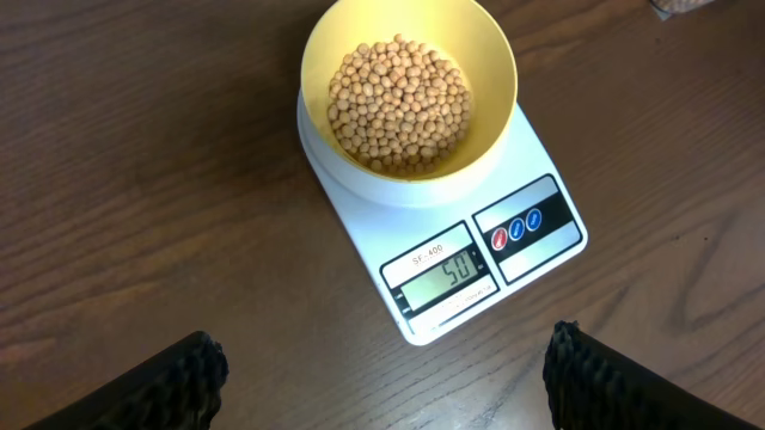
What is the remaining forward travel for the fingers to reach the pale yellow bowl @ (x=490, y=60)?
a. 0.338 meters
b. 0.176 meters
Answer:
b
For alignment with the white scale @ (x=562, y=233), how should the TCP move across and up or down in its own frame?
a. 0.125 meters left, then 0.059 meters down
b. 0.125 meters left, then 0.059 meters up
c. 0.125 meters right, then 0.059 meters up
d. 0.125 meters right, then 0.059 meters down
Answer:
d
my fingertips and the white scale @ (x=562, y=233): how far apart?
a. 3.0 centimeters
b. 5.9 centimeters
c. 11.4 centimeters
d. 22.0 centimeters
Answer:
d
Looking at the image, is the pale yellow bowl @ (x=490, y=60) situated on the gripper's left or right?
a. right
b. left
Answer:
a
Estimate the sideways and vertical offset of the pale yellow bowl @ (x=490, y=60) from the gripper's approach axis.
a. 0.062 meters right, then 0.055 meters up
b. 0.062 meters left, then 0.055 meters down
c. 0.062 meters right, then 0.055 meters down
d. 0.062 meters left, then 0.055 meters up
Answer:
a
